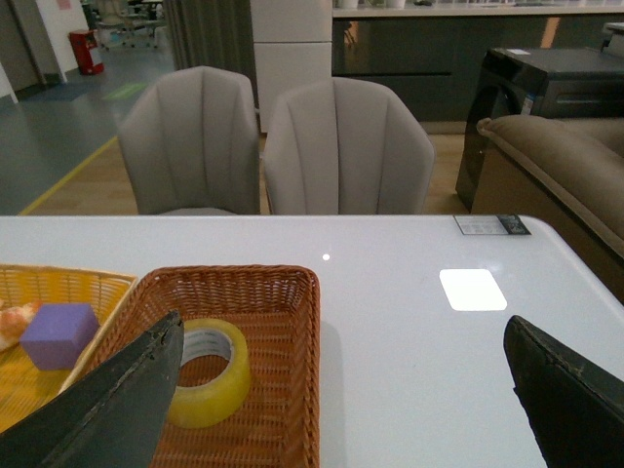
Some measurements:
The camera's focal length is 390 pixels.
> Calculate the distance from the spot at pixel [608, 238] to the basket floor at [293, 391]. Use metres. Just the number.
0.930
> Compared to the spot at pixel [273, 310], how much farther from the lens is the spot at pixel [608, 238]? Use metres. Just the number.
0.396
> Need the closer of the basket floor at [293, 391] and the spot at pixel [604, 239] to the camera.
basket floor at [293, 391]
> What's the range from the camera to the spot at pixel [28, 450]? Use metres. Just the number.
0.058
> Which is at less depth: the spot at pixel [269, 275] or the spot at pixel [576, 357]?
spot at pixel [576, 357]
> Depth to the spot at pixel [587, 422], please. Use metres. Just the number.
0.073
